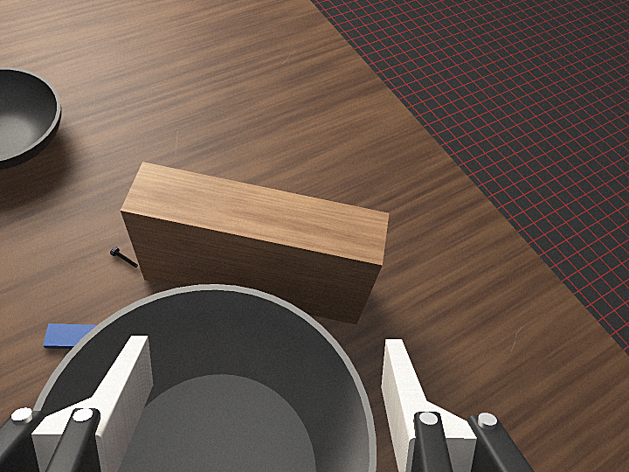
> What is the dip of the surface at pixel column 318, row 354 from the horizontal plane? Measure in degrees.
87
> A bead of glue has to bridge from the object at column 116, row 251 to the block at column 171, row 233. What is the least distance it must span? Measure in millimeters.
8
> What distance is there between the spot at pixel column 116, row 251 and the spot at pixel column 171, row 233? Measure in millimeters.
95
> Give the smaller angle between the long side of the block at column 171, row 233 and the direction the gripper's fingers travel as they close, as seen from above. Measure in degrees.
10
